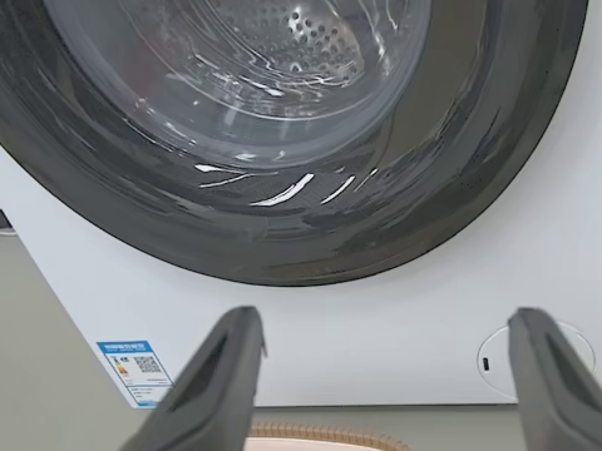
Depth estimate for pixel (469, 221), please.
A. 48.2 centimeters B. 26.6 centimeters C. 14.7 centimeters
A
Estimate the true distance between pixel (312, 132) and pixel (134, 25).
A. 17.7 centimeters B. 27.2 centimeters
A
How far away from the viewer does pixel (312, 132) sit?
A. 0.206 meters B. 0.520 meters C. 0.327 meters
B
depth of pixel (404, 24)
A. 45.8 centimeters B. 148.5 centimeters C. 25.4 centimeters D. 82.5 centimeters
A
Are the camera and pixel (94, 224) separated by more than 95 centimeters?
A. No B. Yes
A
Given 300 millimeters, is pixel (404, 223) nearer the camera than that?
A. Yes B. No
B
